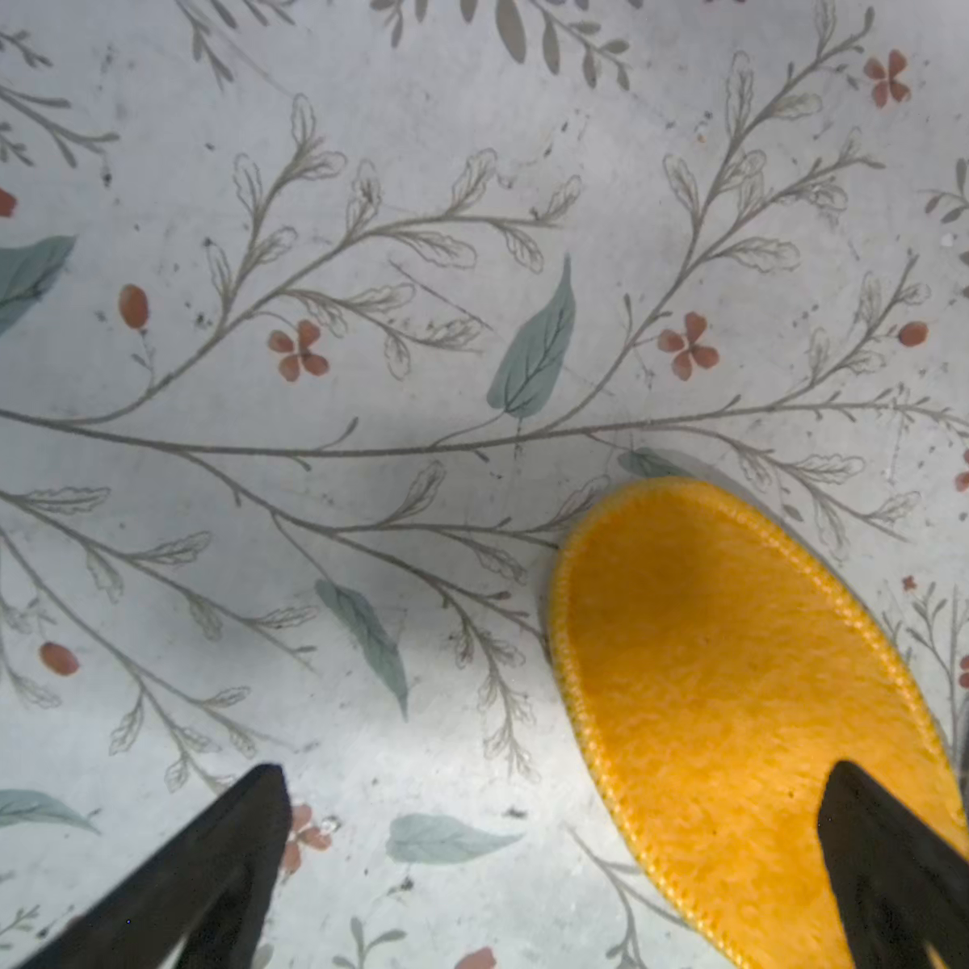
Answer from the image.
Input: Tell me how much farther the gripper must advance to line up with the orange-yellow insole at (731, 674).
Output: 3.5 centimeters
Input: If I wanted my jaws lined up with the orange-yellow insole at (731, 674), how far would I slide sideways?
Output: 4.3 centimeters right
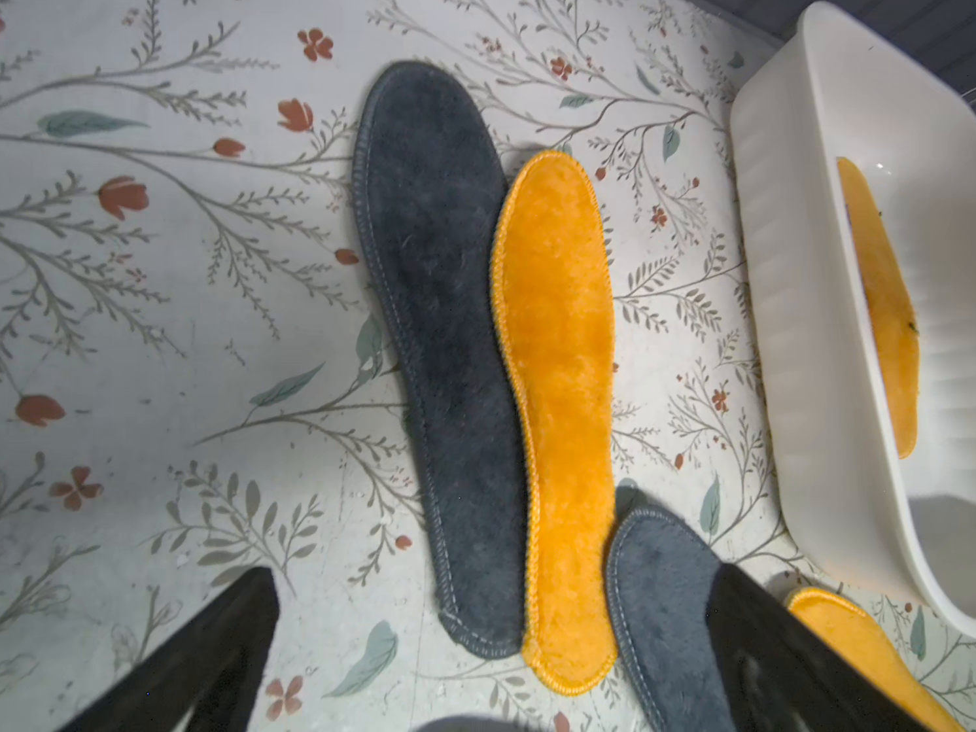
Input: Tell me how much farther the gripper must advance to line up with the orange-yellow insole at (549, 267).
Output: 15.2 centimeters
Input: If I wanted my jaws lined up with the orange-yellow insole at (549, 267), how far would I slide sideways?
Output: 3.0 centimeters right
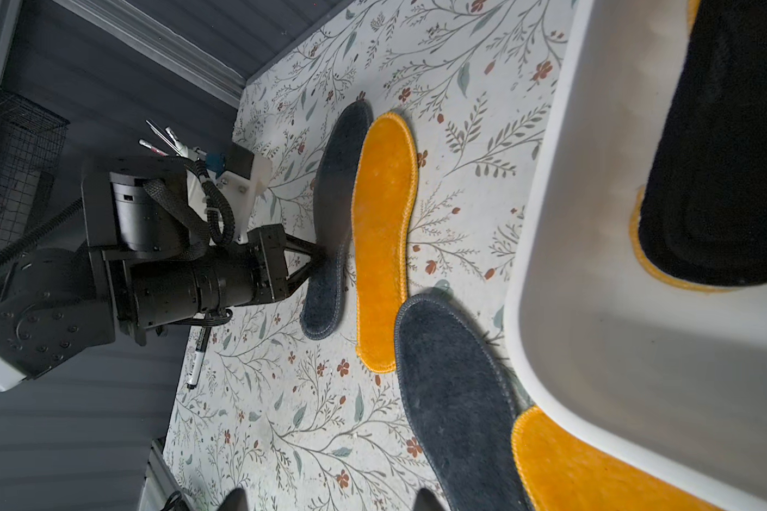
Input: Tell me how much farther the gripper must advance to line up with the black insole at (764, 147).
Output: 11.0 centimeters
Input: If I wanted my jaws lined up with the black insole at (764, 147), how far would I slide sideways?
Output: 18.7 centimeters right
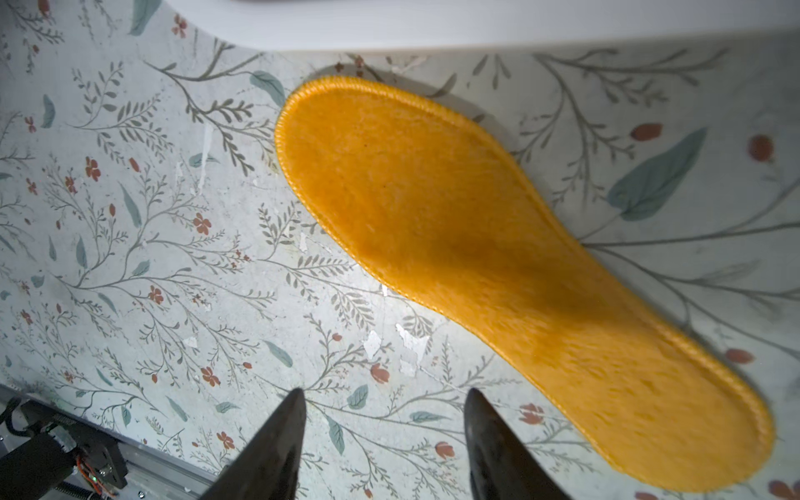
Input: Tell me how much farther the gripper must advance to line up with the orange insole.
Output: 6.1 centimeters
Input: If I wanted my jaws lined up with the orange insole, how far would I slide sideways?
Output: 0.9 centimeters right
